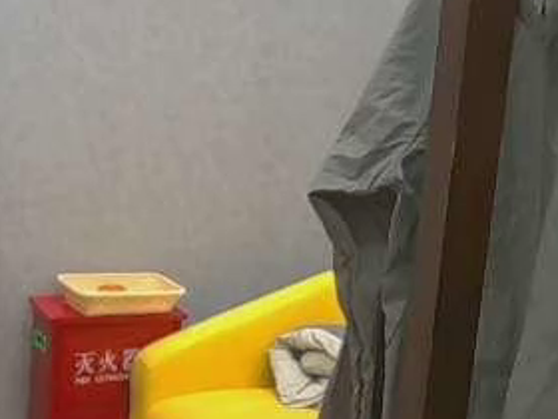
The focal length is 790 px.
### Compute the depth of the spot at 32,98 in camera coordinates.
The camera is 194.4 centimetres from the spot at 32,98.

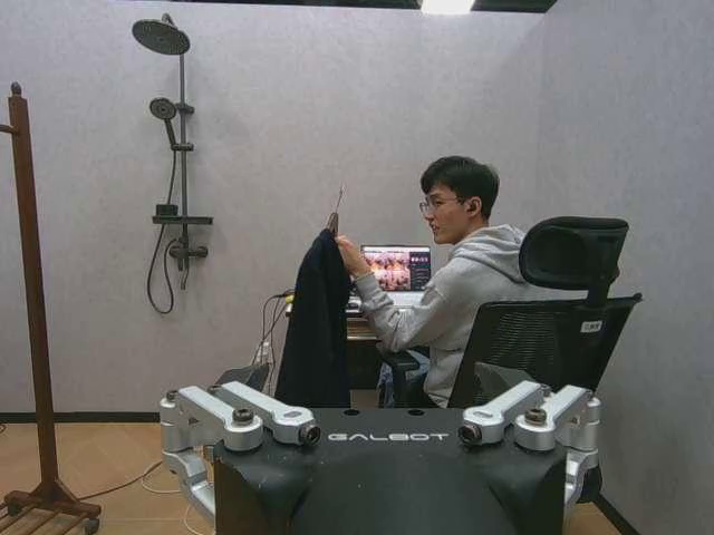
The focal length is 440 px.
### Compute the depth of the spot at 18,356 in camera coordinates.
The camera is 227.8 centimetres from the spot at 18,356.

